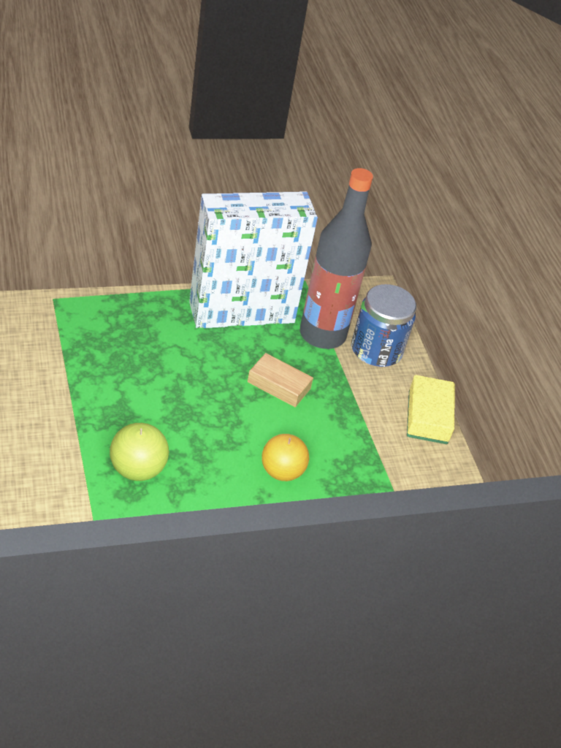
Prompt: What is the depth value of the bottle seen at [338, 269]? Use feet. Roughly is fine.
Response: 5

Prompt: What's the distance to the jar seen at [383, 325] from the camera position? Use feet. Roughly is fine.
Response: 5

Prompt: distance from camera to the point at [263, 334]? Use feet. Roughly is fine.
Response: 5

